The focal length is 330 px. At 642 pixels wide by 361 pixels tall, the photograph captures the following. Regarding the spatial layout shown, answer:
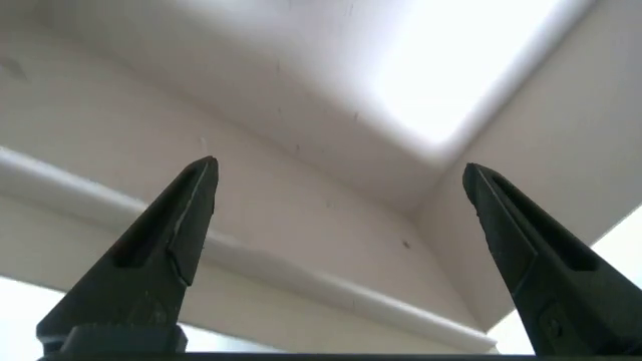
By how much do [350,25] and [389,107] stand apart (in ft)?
0.234

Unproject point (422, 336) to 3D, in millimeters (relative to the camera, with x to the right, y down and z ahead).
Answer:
(62, 94, 194)

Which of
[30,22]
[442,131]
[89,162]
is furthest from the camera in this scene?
[442,131]

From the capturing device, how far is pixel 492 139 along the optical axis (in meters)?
0.266

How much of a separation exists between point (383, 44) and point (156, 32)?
0.161m

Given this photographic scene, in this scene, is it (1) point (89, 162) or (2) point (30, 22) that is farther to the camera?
(2) point (30, 22)

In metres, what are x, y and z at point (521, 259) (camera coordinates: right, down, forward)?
(0.055, 0.022, 0.088)

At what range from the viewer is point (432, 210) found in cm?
28.6

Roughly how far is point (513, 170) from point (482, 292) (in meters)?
0.090

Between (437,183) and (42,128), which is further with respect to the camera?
(437,183)

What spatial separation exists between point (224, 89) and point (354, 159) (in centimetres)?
12.0

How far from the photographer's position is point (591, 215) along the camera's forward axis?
0.185 m

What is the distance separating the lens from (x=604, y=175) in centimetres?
18.7

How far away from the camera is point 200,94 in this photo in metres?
0.243

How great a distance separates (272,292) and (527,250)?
113mm

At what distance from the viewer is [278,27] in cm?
23.2

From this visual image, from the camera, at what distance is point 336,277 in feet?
0.560

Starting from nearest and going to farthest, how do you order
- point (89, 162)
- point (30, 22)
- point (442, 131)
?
point (89, 162) → point (30, 22) → point (442, 131)

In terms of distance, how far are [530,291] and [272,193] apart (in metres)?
0.148

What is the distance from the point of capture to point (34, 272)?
0.352 feet

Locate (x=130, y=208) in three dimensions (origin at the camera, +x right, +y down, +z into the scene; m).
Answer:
(-0.078, 0.012, 0.135)

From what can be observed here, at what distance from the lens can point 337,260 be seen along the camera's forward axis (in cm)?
18.4

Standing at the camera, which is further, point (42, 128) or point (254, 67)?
point (254, 67)
